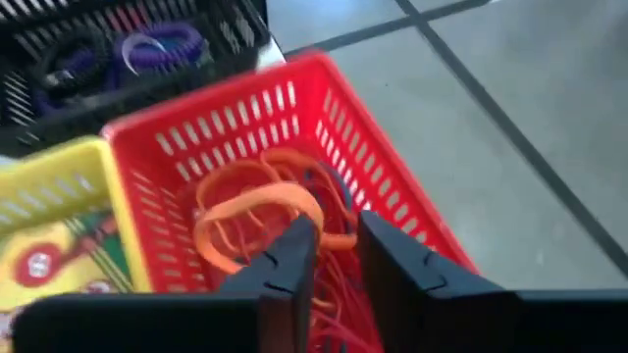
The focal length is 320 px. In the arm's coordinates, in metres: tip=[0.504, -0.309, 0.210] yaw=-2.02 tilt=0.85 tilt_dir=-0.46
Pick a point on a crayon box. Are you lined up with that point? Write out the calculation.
Crayon box: pixel (44, 257)
Going straight down, the gripper lands at: (331, 266)
Offset right in the image ~ -0.124 m
Offset up in the image ~ -0.004 m
Image right, in the arm's axes = (cos(yaw), sin(yaw)) = (cos(-2.02), sin(-2.02)) = (-0.434, -0.901)
Image up, in the arm's axes = (-sin(yaw), cos(yaw)) = (0.901, -0.434)
Move = offset right * image right + offset up * image up = -0.124 * (-0.434, -0.901) + (-0.004) * (0.901, -0.434) = (0.050, 0.113) m
Target = tip + move = (0.504, -0.309) + (0.050, 0.113) = (0.554, -0.196) m
Length of the move = sqrt(0.050**2 + 0.113**2) = 0.124 m
Lined up (within 0.02 m)? 0.124 >= 0.02, so no
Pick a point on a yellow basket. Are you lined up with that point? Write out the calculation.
Yellow basket: pixel (59, 172)
Going straight down, the gripper lands at: (331, 266)
Offset right in the image ~ -0.119 m
Offset up in the image ~ 0.029 m
Image right, in the arm's axes = (cos(yaw), sin(yaw)) = (cos(-2.02), sin(-2.02)) = (-0.434, -0.901)
Image up, in the arm's axes = (-sin(yaw), cos(yaw)) = (0.901, -0.434)
Move = offset right * image right + offset up * image up = -0.119 * (-0.434, -0.901) + 0.029 * (0.901, -0.434) = (0.078, 0.095) m
Target = tip + move = (0.504, -0.309) + (0.078, 0.095) = (0.582, -0.214) m
Length of the move = sqrt(0.078**2 + 0.095**2) = 0.123 m
Lined up (within 0.02 m)? 0.123 >= 0.02, so no
